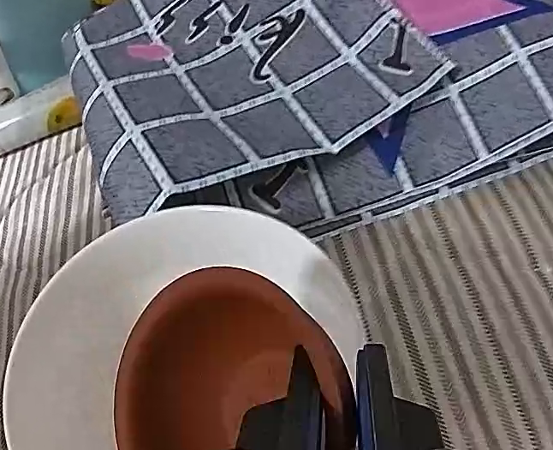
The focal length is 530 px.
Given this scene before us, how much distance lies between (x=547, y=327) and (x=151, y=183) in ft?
0.548

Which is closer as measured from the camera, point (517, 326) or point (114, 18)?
point (517, 326)

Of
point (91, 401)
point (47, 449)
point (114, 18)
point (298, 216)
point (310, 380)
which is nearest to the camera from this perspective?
point (310, 380)

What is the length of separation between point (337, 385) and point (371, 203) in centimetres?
14.7

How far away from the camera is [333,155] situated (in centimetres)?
24.8

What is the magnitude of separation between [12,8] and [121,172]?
19.4cm

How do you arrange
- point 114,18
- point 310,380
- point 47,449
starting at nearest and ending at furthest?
point 310,380, point 47,449, point 114,18

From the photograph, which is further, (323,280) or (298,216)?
(298,216)

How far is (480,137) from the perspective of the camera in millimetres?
230

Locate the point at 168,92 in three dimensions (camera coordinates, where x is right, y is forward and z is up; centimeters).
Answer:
(-5.3, 24.6, 6.3)

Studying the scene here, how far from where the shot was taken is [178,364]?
12.8 centimetres

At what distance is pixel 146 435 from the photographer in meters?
0.122

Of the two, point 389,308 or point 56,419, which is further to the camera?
point 389,308

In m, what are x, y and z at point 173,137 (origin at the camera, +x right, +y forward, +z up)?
(-0.044, 0.218, 0.037)

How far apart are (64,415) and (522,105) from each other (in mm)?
230

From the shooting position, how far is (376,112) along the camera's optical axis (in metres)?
0.237

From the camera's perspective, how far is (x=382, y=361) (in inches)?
4.22

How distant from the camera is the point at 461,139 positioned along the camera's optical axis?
235mm

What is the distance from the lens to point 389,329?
205 millimetres

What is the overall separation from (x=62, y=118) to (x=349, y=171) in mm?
194

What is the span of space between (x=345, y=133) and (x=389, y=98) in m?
0.027

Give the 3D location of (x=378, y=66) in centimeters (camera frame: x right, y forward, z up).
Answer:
(5.0, 25.1, 7.9)

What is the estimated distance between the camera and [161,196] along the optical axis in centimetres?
19.7
